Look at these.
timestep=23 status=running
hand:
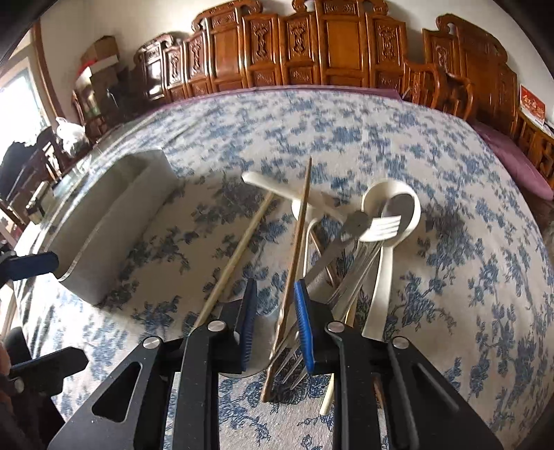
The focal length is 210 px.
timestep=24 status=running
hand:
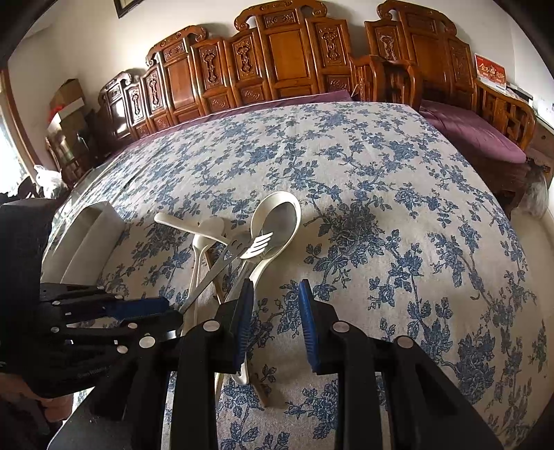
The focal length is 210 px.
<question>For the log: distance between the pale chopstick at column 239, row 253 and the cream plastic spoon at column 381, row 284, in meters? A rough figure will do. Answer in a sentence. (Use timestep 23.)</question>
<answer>Between the pale chopstick at column 239, row 253 and the cream plastic spoon at column 381, row 284, the distance is 0.11 m.</answer>
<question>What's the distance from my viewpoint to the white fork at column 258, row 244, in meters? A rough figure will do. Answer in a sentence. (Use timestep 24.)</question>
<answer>The white fork at column 258, row 244 appears at a camera distance of 0.18 m.</answer>
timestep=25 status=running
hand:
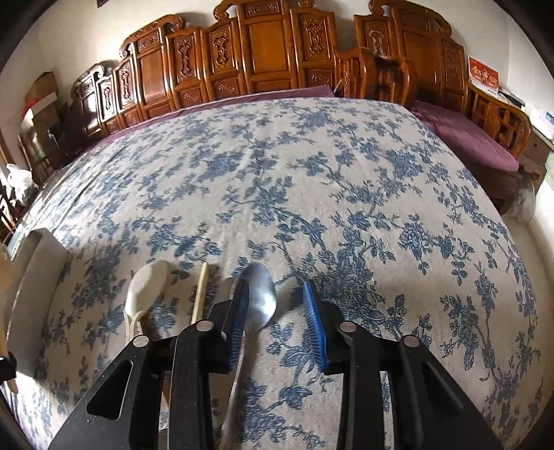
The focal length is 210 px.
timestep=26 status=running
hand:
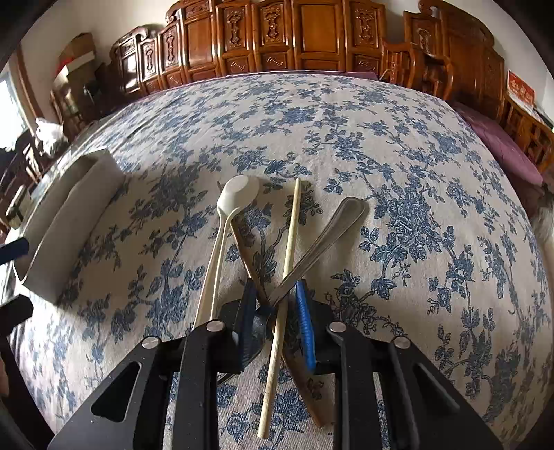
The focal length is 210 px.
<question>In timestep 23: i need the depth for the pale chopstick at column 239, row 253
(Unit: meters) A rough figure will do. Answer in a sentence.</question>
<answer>The depth at the pale chopstick at column 239, row 253 is 0.18 m.</answer>
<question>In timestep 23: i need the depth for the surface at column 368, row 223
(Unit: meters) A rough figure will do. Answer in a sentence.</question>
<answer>The estimated depth of the surface at column 368, row 223 from the camera is 0.16 m.</answer>
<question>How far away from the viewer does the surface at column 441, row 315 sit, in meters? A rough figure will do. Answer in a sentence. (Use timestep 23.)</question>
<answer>From where the picture was taken, the surface at column 441, row 315 is about 0.12 m away.</answer>
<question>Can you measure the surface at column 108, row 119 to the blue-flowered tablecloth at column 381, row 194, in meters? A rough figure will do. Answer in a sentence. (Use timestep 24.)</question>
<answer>A string stretched from the surface at column 108, row 119 to the blue-flowered tablecloth at column 381, row 194 would measure 2.10 m.</answer>
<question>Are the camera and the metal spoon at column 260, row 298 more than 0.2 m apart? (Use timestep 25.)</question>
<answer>no</answer>
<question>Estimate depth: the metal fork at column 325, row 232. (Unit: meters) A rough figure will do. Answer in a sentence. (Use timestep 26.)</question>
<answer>The image puts the metal fork at column 325, row 232 at a depth of 0.15 m.</answer>
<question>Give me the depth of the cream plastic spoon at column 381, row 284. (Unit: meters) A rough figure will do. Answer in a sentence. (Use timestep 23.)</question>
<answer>The camera sees the cream plastic spoon at column 381, row 284 at a depth of 0.12 m.</answer>
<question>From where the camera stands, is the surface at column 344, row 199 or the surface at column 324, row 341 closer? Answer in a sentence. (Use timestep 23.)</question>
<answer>Weighing the surface at column 344, row 199 against the surface at column 324, row 341 for camera distance, the nearer is the surface at column 324, row 341.</answer>
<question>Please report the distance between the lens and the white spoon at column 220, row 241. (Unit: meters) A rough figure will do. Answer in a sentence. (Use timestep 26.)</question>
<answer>The camera sees the white spoon at column 220, row 241 at a depth of 0.15 m.</answer>
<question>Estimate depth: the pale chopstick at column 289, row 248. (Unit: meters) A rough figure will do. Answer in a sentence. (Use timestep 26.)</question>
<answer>The pale chopstick at column 289, row 248 lies at roughly 0.14 m from the camera.</answer>
